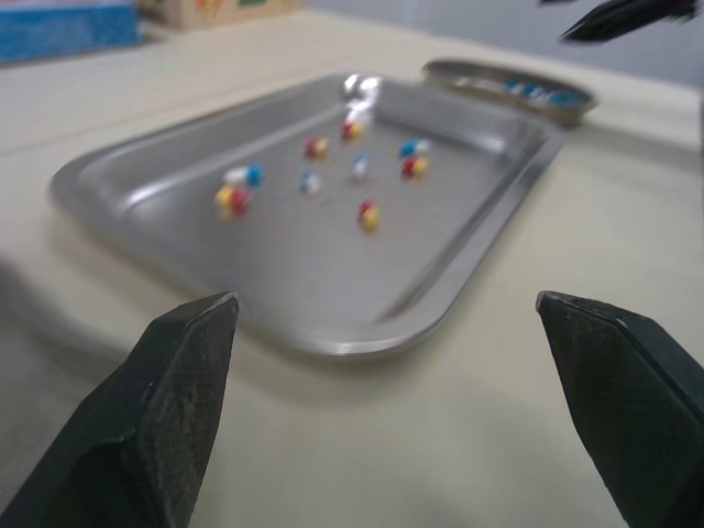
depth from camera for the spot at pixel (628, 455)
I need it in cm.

About 7.0 centimeters.

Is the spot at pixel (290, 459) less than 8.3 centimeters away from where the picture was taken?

No.

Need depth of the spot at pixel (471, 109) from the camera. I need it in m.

About 0.365 meters.

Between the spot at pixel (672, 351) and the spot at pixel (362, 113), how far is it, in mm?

About 364 millimeters.

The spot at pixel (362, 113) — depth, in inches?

About 15.6 inches.

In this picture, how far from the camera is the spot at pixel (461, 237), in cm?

About 23.8 centimeters.

